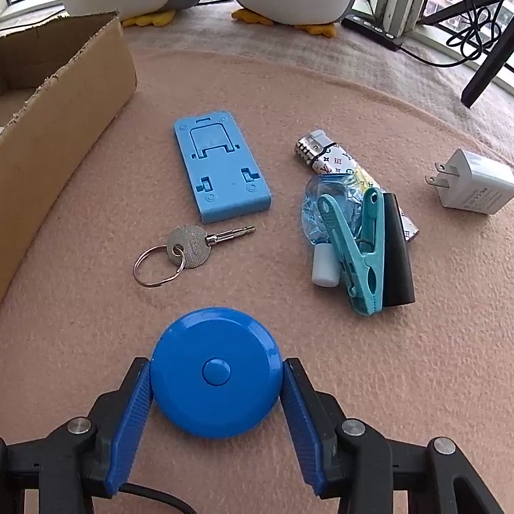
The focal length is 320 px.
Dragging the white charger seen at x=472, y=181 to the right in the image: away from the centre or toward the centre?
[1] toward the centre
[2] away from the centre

[2]

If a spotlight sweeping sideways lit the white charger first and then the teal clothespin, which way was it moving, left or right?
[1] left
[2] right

[1]

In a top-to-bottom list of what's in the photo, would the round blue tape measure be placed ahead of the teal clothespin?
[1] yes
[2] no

[2]

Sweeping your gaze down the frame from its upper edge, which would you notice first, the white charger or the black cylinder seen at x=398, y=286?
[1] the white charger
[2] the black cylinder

[1]

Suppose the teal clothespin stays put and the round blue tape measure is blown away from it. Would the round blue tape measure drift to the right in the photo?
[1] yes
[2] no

[2]

